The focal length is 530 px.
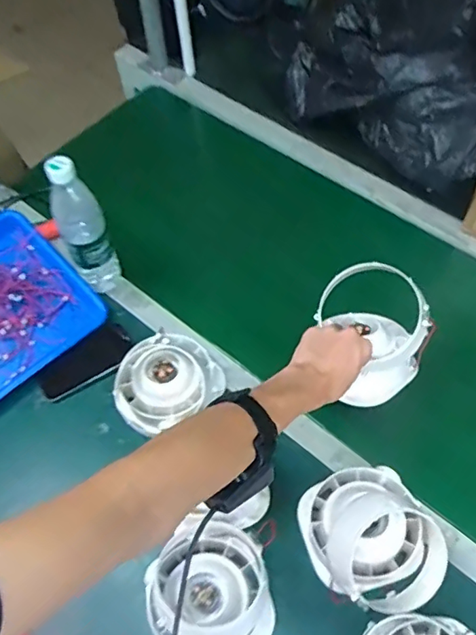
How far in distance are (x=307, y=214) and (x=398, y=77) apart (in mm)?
256

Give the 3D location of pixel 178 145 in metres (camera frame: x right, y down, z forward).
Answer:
(-0.128, -0.362, 1.204)

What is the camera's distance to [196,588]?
558 millimetres

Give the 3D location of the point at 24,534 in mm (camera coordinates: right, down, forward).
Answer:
(-117, 119, 281)

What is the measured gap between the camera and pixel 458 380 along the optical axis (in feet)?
2.50

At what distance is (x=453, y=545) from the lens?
621 mm

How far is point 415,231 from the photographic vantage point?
36.25 inches

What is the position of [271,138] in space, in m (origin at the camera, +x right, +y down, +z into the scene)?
(0.065, -0.337, 1.075)

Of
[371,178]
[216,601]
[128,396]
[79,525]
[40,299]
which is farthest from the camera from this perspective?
[371,178]

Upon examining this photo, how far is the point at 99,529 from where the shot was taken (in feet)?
1.01

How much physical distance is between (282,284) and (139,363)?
37.7 centimetres

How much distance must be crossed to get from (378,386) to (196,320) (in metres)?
0.42

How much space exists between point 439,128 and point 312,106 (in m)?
0.26

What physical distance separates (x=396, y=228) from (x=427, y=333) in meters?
0.36

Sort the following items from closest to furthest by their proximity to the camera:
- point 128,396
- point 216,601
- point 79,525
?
1. point 79,525
2. point 216,601
3. point 128,396

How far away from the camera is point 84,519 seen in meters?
0.31

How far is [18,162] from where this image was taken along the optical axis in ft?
3.77

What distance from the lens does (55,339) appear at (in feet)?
2.66

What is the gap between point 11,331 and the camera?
81.9 centimetres

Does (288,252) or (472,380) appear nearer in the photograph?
(472,380)

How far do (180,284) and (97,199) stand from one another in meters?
0.23

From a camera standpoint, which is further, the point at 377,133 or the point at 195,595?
the point at 377,133
